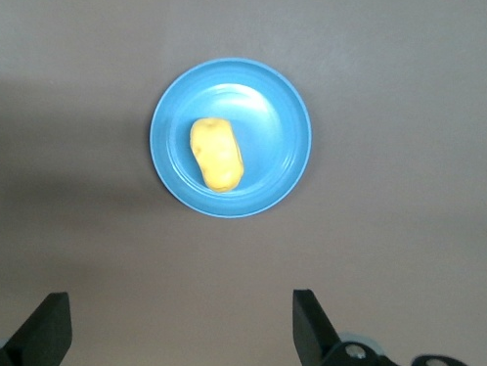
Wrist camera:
Q1. Which direction, right or left, takes the gripper farther from the potato at (x=216, y=154)?
A1. left

Q2. Which way should the gripper move sideways to line up with the plate at (x=282, y=101), left or right?
A2. right

